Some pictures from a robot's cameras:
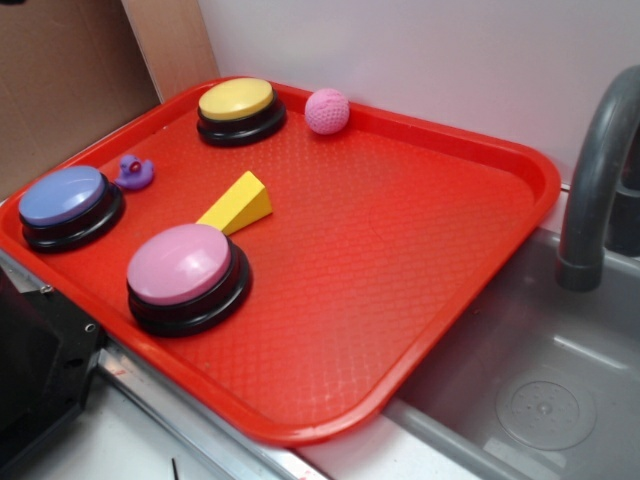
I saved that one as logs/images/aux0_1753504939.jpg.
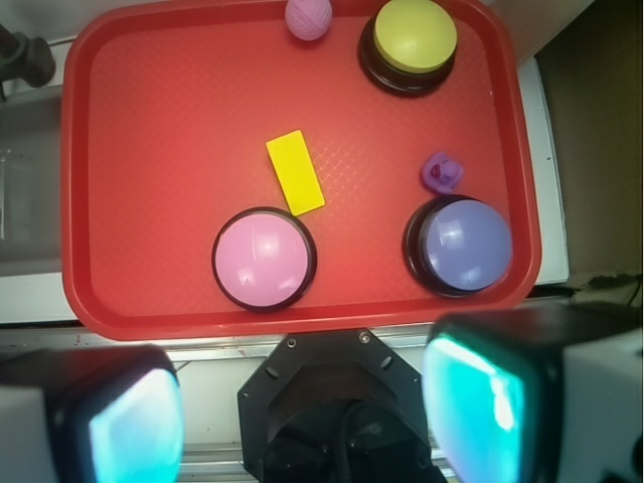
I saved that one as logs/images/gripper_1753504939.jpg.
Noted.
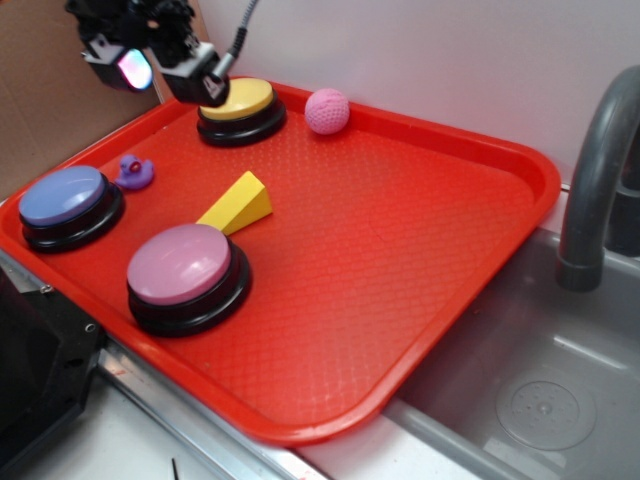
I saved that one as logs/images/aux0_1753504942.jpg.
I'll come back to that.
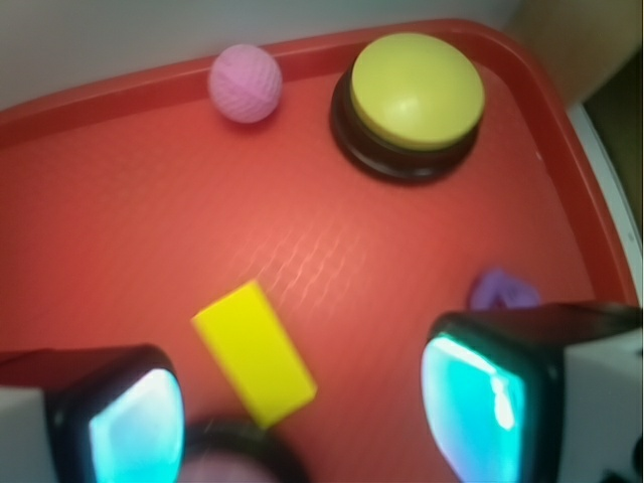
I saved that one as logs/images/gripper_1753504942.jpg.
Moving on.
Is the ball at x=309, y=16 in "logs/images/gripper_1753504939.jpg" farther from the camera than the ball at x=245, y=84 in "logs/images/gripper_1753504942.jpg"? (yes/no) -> yes
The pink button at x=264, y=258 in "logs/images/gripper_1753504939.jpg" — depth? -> 0.256 m
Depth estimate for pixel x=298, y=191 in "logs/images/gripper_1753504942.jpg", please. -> 0.193 m
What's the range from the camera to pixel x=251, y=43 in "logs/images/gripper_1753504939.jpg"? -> 0.304 m
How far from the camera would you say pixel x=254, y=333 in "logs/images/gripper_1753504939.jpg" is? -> 0.275 m
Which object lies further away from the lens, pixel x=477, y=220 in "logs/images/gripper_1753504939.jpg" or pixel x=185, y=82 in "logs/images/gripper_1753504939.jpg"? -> pixel x=185, y=82 in "logs/images/gripper_1753504939.jpg"
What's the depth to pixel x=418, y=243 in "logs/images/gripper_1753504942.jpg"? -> 0.187 m
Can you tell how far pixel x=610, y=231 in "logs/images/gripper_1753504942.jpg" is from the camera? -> 0.174 m
